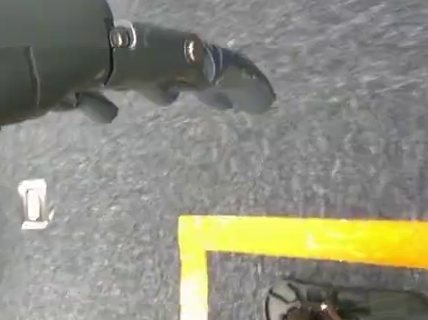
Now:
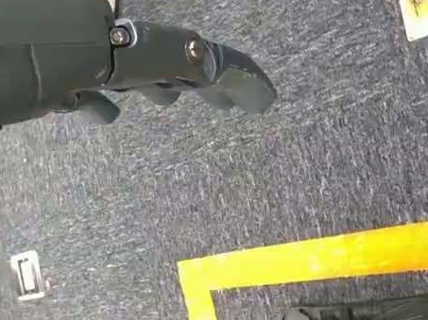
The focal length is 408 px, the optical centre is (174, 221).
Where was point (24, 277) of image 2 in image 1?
[29, 204]
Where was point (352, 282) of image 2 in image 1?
[345, 267]
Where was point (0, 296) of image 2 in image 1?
[5, 220]
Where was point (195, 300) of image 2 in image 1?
[189, 256]
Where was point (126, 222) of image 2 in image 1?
[135, 168]
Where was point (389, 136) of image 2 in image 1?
[414, 129]
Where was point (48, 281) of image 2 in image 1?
[52, 213]
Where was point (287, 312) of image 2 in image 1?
[276, 284]
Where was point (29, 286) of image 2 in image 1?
[33, 214]
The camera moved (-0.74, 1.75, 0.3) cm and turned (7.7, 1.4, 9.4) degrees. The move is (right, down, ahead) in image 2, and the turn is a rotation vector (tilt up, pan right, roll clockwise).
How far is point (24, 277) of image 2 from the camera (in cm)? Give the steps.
Match in image 1: (29, 204)
Lens distortion: small
Without the rotation = (29, 204) rotated by (-7.7, -1.4, -9.4) degrees = (20, 284)
Parallax in y = 284 − 277 = 7 px, too small to triangulate
Depth ≈ 102.1 cm
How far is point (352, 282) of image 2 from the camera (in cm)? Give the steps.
Match in image 1: (345, 267)
Lens distortion: small
Without the rotation = (345, 267) rotated by (-7.7, -1.4, -9.4) degrees = (346, 294)
Parallax in y = 294 − 282 = 12 px
Pixels from centre = 294 − 221 = 73 px
Depth = (focal length × move down − pixels from centre × move ahead) ÷ parallax = (408 × 1.75 − 73 × 0.3) ÷ 12 = (714 − 21.9) ÷ 12 = 692.1 ÷ 12 = 57.7 cm
